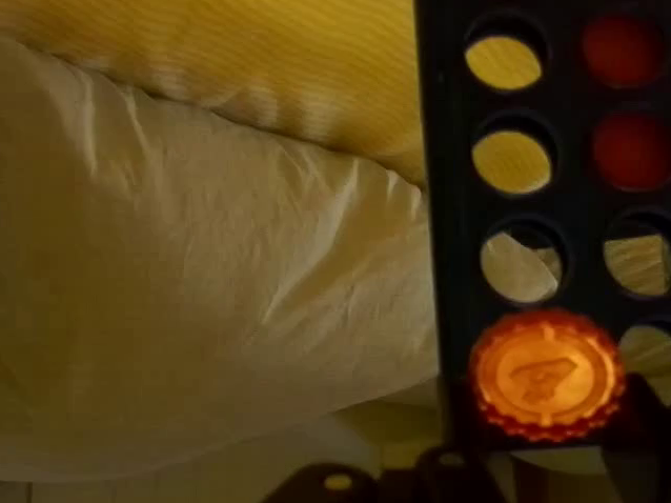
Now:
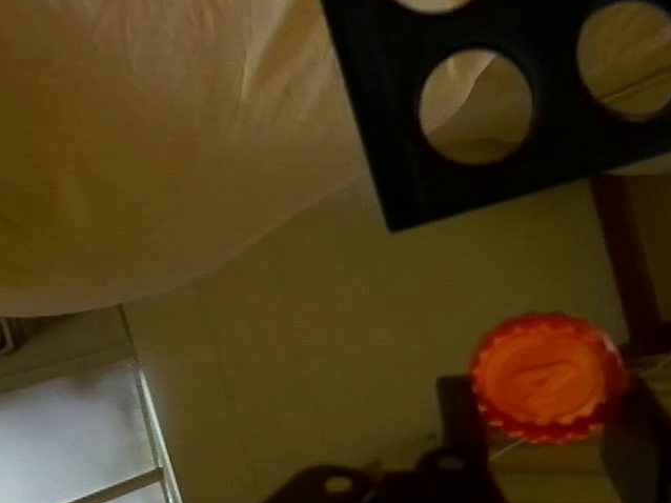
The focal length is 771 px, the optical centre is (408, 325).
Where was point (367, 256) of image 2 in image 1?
hidden
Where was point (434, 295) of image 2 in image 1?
out of view
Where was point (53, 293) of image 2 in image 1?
[13, 455]
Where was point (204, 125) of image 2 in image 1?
[223, 336]
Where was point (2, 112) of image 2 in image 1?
[52, 282]
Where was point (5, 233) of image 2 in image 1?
[1, 387]
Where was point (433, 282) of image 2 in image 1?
out of view
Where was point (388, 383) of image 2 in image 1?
out of view
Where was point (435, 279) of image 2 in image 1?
out of view
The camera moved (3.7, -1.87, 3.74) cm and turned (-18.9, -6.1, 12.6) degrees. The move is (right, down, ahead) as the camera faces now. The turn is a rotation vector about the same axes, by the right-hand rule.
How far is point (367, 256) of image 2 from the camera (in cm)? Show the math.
In image 1: hidden, so can't triangulate
Depth by eye ≈ 160.9 cm
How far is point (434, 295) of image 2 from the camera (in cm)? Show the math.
In image 1: out of view, so can't triangulate
Depth by eye ≈ 171.4 cm
